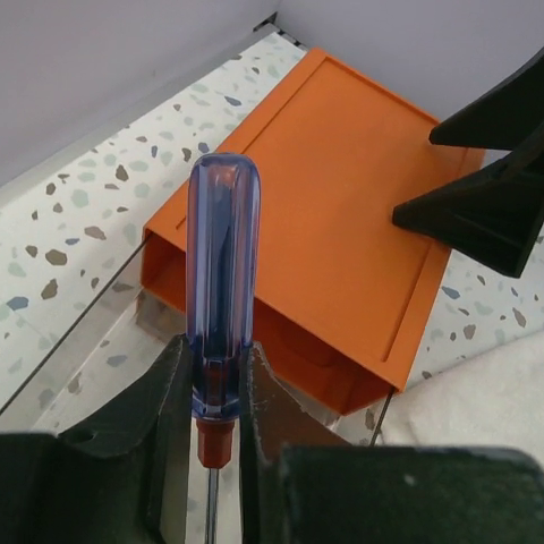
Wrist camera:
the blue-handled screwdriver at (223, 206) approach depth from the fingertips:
1.0 cm
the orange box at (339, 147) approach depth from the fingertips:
19.3 cm
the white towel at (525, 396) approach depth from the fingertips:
10.0 cm
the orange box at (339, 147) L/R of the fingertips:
right
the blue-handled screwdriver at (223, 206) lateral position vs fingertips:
right 0.3 cm
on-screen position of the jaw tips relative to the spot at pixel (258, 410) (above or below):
above
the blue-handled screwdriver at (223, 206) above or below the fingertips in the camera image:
above
